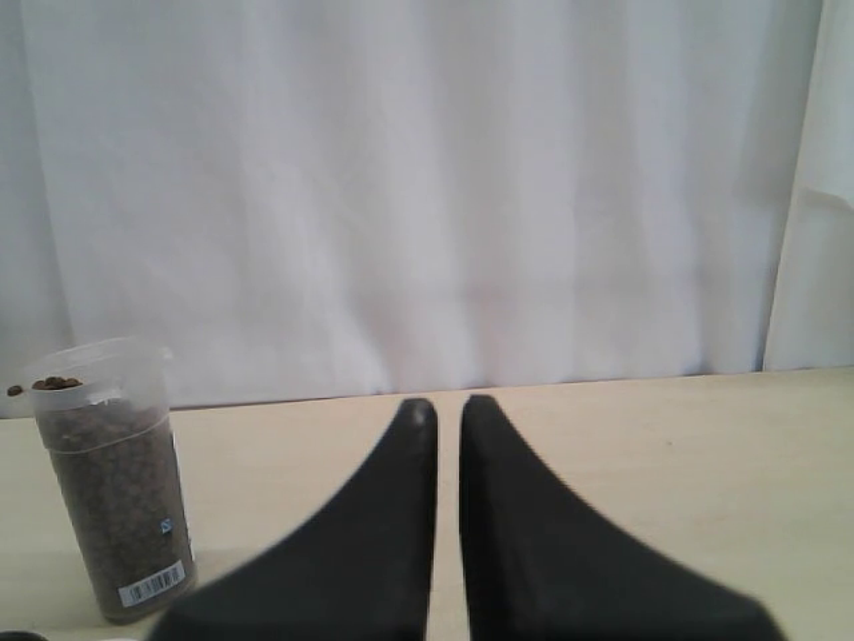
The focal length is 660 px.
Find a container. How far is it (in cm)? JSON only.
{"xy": [114, 481], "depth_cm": 40.1}
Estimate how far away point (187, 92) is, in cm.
62.2
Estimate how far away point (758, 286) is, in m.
0.700
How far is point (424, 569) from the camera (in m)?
0.066
